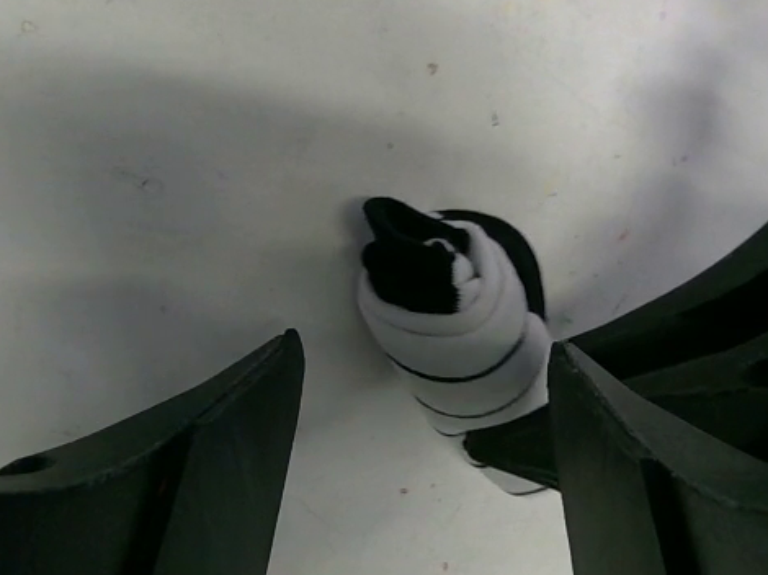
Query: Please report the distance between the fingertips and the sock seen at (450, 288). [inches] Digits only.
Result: 0.6
